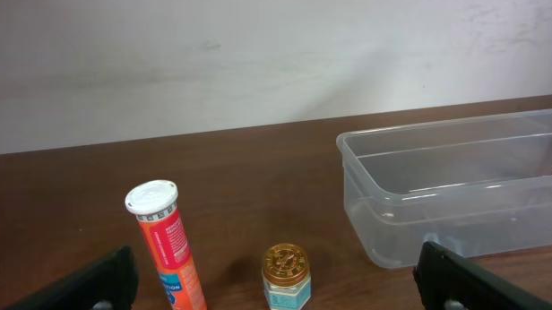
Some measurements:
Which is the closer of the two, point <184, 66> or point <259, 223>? point <259, 223>
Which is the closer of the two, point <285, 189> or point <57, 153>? point <285, 189>
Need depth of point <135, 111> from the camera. 0.588 m
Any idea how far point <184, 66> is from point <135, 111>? 0.138 m
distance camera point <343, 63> 0.590 m
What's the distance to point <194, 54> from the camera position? 0.549 m
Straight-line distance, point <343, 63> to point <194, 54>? 0.294 m
